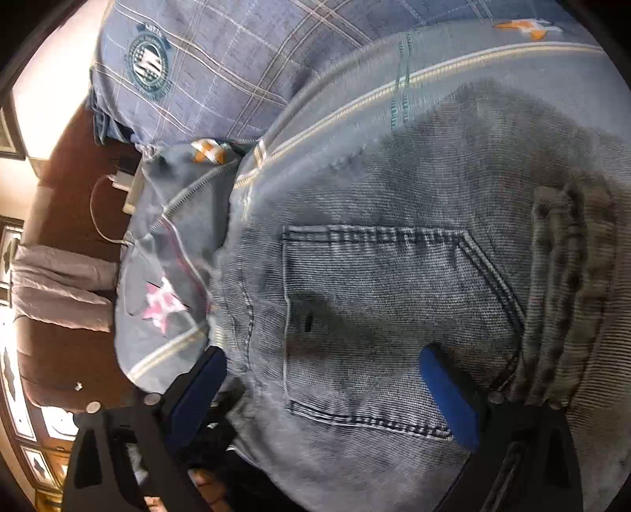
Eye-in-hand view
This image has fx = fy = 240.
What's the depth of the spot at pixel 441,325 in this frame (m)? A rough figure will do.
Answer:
0.10
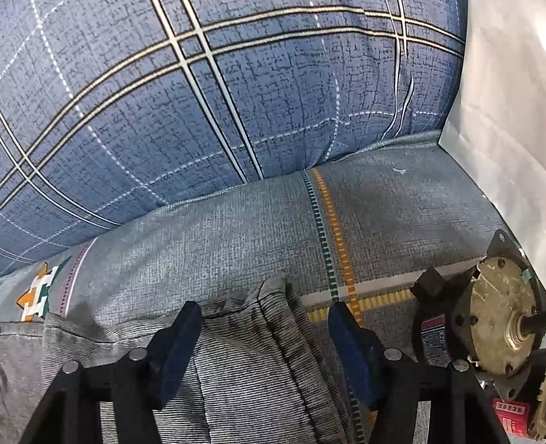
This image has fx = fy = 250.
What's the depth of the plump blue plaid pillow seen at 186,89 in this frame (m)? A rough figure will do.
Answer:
0.13
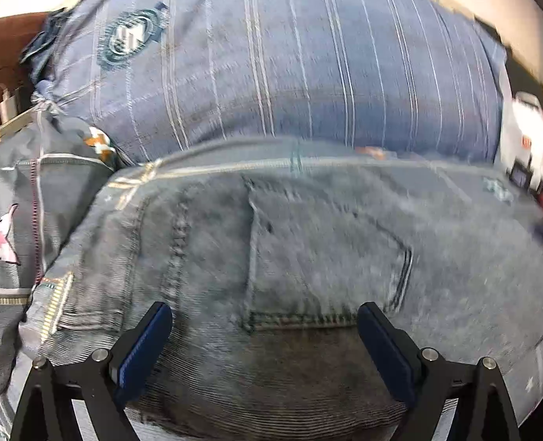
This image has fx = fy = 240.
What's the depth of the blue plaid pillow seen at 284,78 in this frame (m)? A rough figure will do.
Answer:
0.38
